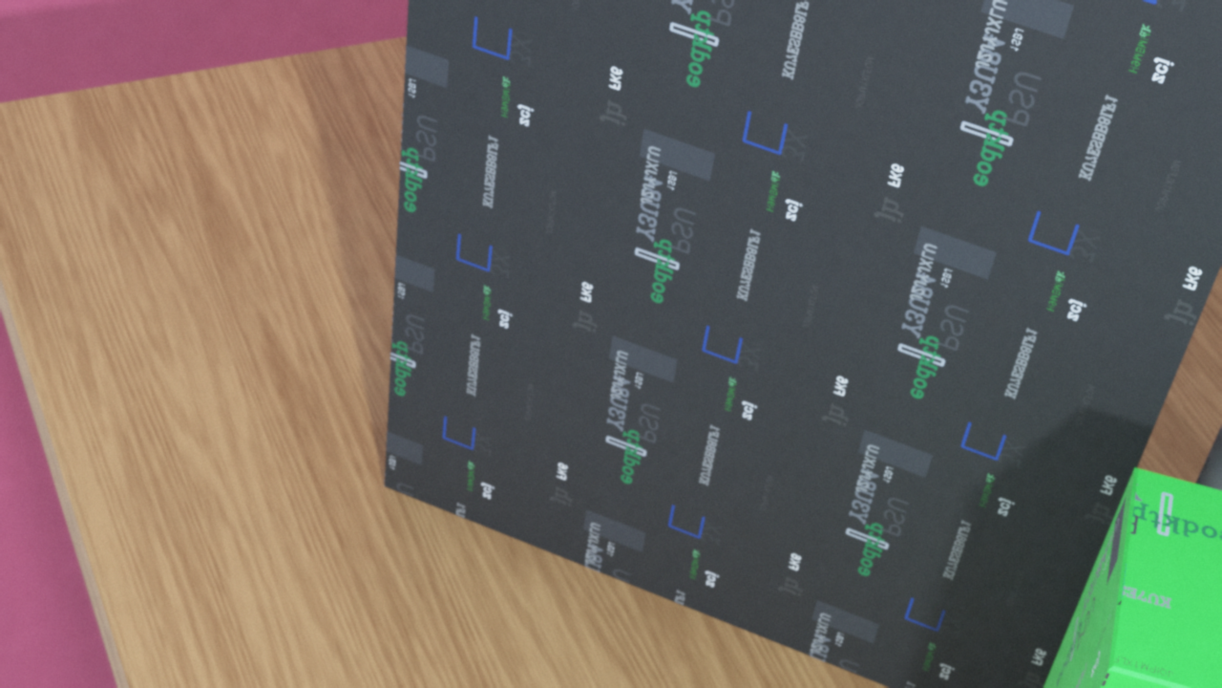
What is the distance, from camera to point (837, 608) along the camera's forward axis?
0.656 meters

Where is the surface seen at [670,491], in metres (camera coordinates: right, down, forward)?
(0.018, 0.044, 0.652)

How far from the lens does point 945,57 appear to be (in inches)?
20.28

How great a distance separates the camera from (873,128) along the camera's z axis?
537 mm

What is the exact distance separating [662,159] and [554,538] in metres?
0.165

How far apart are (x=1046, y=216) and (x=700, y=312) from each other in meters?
0.109

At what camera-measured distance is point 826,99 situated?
537 mm

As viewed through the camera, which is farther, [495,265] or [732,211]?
[495,265]

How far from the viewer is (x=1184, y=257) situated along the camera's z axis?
52.5 cm

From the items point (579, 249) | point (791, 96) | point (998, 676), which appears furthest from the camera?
point (998, 676)

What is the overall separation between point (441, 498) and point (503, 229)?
12.3 cm

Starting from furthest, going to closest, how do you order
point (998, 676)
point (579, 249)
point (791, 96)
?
point (998, 676) → point (579, 249) → point (791, 96)

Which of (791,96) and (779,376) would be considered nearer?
(791,96)

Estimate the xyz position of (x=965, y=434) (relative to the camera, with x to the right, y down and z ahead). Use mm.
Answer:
(96, 24, 590)

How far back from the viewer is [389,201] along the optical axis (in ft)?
2.641

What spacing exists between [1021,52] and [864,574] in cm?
19.3

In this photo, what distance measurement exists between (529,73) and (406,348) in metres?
0.122

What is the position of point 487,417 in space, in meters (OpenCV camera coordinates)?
(-0.038, 0.022, 0.664)

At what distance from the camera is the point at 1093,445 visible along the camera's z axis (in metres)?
0.575

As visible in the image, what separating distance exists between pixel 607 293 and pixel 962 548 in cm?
12.4

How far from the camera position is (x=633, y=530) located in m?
0.671

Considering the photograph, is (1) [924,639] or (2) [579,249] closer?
(2) [579,249]

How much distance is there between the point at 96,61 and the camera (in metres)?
1.059
